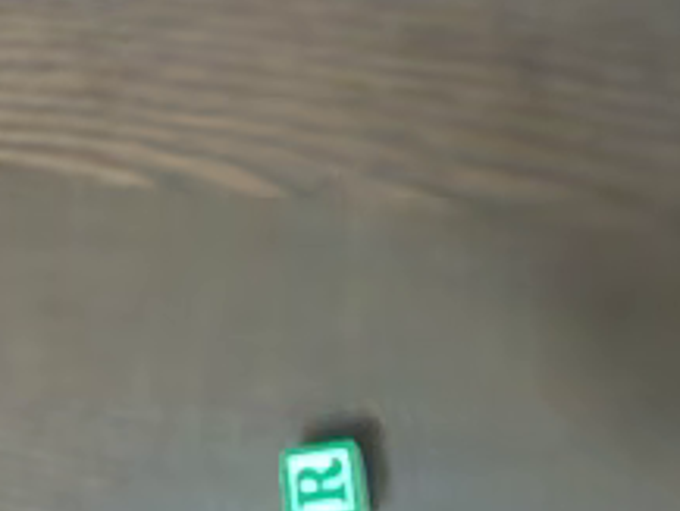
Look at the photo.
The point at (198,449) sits 41.5 cm from the camera.
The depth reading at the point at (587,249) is 42.4 cm.
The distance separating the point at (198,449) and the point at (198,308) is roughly 6.1 cm.
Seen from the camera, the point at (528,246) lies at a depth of 42.7 cm.
